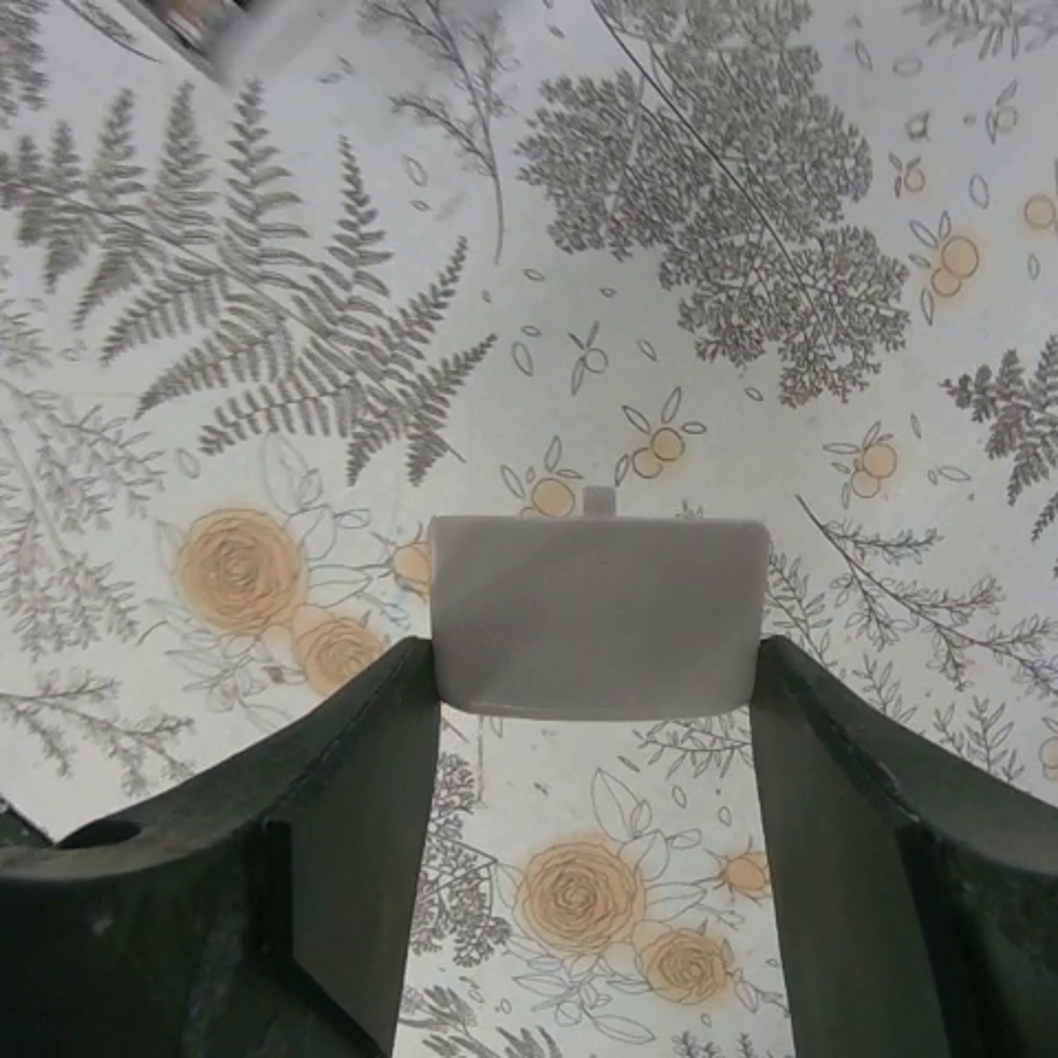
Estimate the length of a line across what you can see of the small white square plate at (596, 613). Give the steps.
True size ~ 4.8 cm
Edges: (430, 603), (761, 603)
Size in pixels = 761 - 430 = 331 px
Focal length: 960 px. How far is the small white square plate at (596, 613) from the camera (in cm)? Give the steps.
Distance from the camera = focal length * true size / size in pixels = 960 * 4.8 / 331 = 13.9 cm
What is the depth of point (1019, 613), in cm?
28.0
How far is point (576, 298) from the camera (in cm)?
27.0
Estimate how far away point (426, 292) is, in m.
0.272
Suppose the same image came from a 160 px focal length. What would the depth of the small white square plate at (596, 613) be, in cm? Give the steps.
Distance from the camera = focal length * true size / size in pixels = 160 * 4.8 / 331 = 2.3 cm
